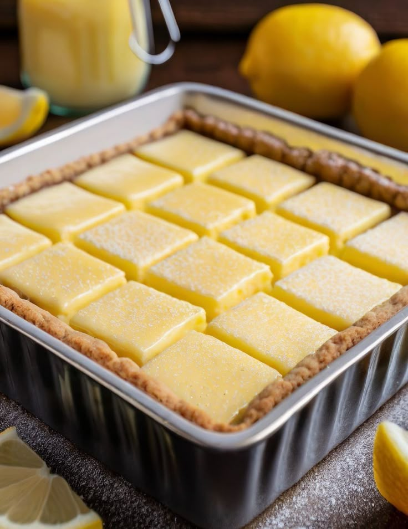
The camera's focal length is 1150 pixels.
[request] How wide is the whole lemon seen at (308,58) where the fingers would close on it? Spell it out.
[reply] three inches
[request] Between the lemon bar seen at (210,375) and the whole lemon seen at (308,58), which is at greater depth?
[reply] the whole lemon
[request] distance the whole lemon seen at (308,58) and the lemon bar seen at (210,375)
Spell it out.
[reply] ten inches
